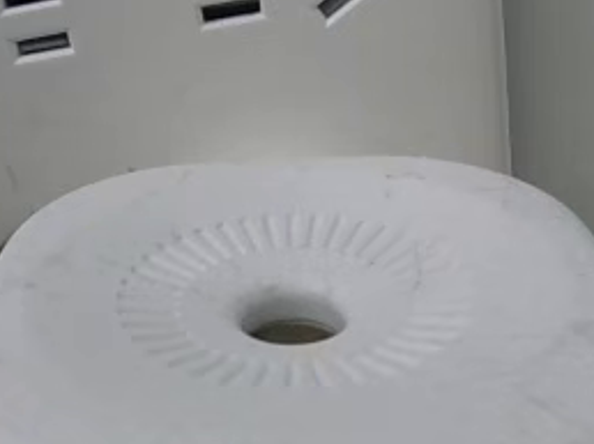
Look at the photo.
<question>How far apart, point to point, are the surface at (58, 249) and the surface at (475, 415)?</question>
<answer>41 millimeters</answer>
<question>I need to know which is nearer the camera, the surface at (302, 8) or the surface at (542, 251).</question>
<answer>the surface at (542, 251)</answer>
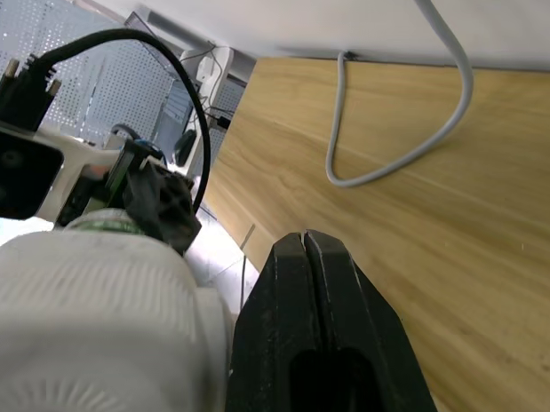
<question>How far apart, point to point, are the surface at (25, 96) and the surface at (165, 287)?</question>
<answer>128 millimeters</answer>
<question>I need to know which is nearer the camera, the surface at (79, 204) or the surface at (466, 371).</question>
<answer>the surface at (79, 204)</answer>
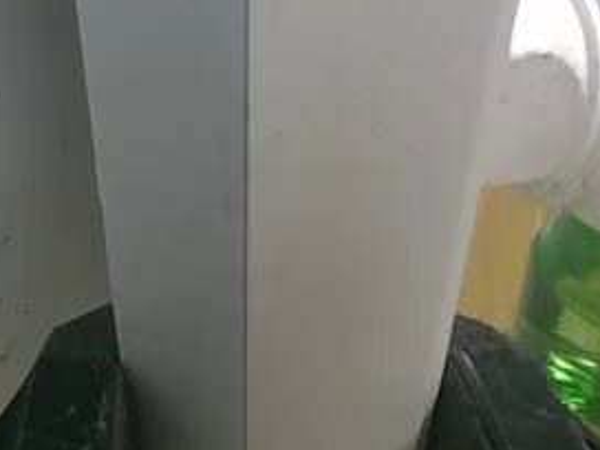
<question>How far apart, point to point, are the surface at (391, 100) and the surface at (468, 102)?</question>
<answer>6 millimeters</answer>
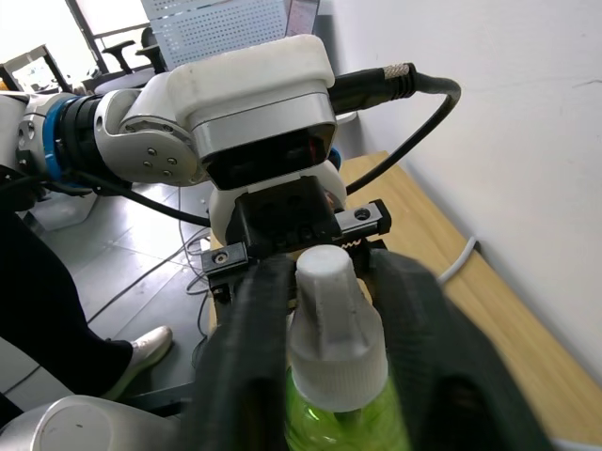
<question>How far apart, point to point, are the surface at (69, 112) and the surface at (42, 147)?</question>
<answer>28 millimeters</answer>
